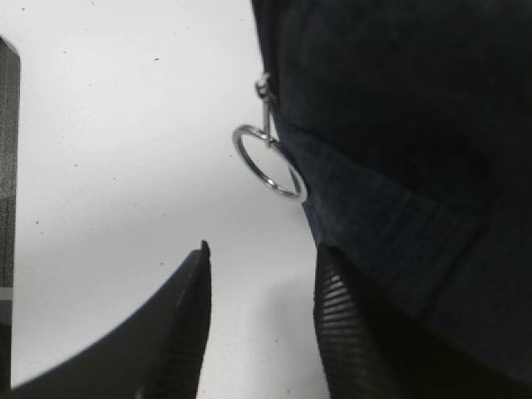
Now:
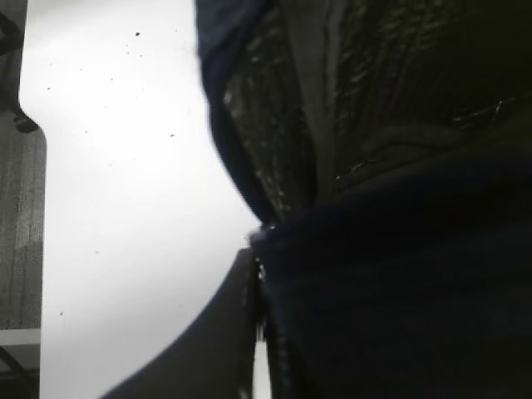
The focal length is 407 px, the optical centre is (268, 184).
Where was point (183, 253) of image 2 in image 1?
[168, 169]
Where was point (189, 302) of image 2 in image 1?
[174, 212]
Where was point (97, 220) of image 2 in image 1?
[76, 136]
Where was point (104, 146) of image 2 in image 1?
[83, 67]
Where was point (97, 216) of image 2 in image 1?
[76, 132]
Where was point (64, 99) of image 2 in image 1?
[40, 20]
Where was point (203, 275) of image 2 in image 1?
[188, 189]
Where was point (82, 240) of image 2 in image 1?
[60, 154]
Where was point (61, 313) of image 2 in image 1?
[37, 222]
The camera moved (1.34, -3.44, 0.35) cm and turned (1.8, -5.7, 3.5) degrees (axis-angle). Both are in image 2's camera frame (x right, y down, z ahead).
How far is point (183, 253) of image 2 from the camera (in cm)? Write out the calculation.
Match in image 1: (168, 169)
Lens distortion: small
With the camera's turn undone = (168, 169) rotated by (-1.8, 5.7, -3.5) degrees = (210, 187)
Shift in y = 187 − 253 = -66 px
Pixels from centre = 187 − 184 = 3 px
Depth = (focal length × move down − pixels from centre × move ahead) / shift = (407 × (-3.44) − 3 × 0.35) / (-66) = (-1400.08 − 1.05) / (-66) = -1401.13 / (-66) = 21.2 cm
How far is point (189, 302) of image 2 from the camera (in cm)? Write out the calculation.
Match in image 1: (174, 212)
Lens distortion: small
With the camera's turn undone = (174, 212) rotated by (-1.8, 5.7, -3.5) degrees = (218, 229)
Shift in y = 229 − 302 = -73 px
Pixels from centre = 229 − 184 = 45 px
Depth = (focal length × move down − pixels from centre × move ahead) / shift = (407 × (-3.44) − 45 × 0.35) / (-73) = (-1400.08 − 15.75) / (-73) = -1415.83 / (-73) = 19.4 cm
